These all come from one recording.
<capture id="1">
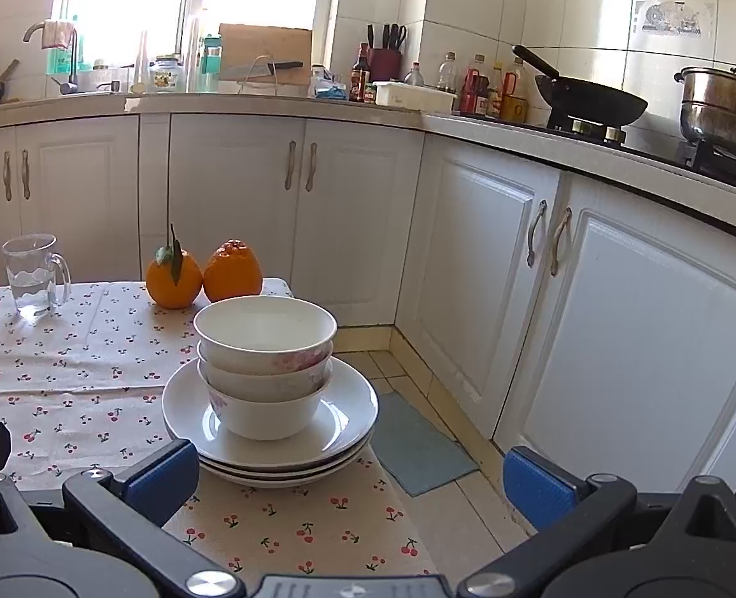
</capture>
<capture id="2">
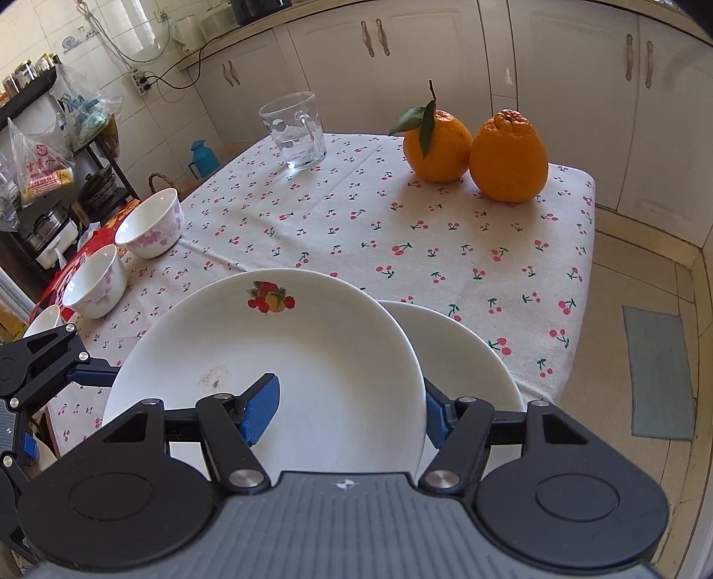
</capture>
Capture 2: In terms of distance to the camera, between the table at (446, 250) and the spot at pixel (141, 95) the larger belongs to the spot at pixel (141, 95).
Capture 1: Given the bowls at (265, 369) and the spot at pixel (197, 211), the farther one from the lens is the spot at pixel (197, 211).
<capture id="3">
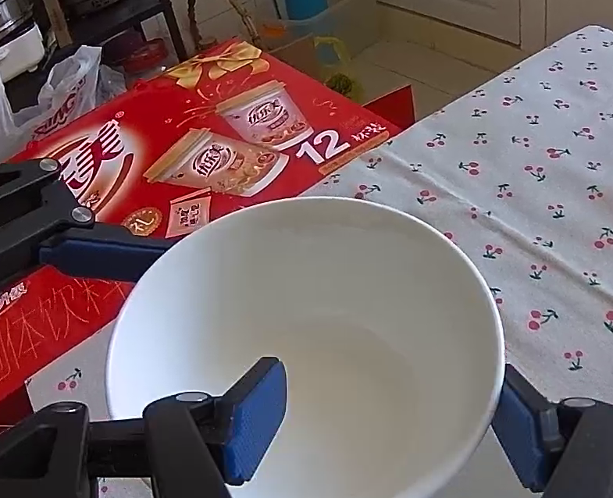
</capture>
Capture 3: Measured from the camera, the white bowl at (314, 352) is 18 centimetres away.
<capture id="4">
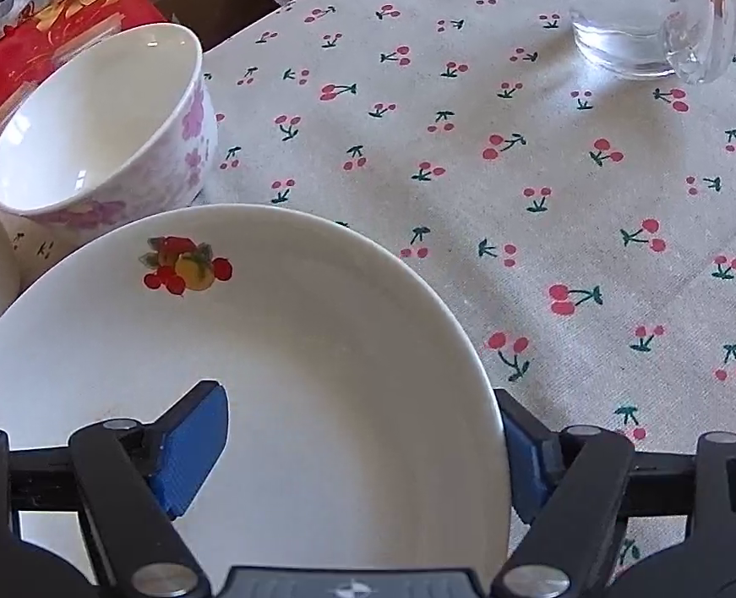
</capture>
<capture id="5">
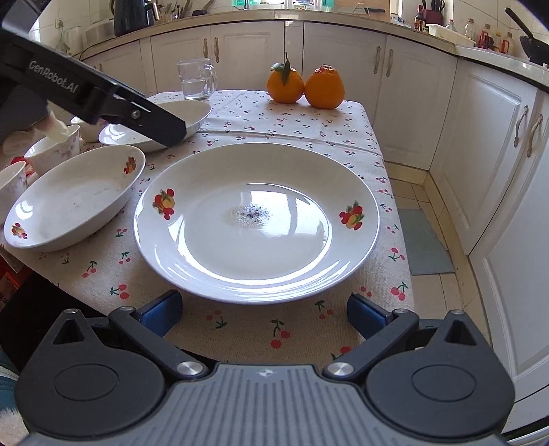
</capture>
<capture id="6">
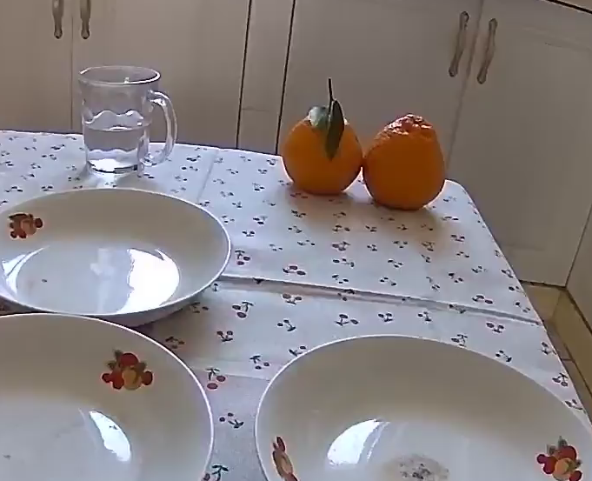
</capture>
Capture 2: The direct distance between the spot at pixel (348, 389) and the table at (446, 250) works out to 17 centimetres.
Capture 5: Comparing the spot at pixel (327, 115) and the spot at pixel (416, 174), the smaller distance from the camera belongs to the spot at pixel (327, 115).
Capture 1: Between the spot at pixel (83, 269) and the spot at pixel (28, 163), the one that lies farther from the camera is the spot at pixel (83, 269).
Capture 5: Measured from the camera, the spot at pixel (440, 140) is 103 centimetres away.
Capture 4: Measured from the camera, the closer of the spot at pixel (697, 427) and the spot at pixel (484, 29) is the spot at pixel (697, 427).
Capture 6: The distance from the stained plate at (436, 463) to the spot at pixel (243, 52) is 113 centimetres.
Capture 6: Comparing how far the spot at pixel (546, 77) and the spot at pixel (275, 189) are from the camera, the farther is the spot at pixel (546, 77).
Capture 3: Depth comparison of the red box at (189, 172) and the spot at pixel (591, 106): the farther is the red box at (189, 172).
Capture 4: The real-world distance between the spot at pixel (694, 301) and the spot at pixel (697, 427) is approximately 4 centimetres.
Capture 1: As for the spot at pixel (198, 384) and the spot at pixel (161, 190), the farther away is the spot at pixel (161, 190).
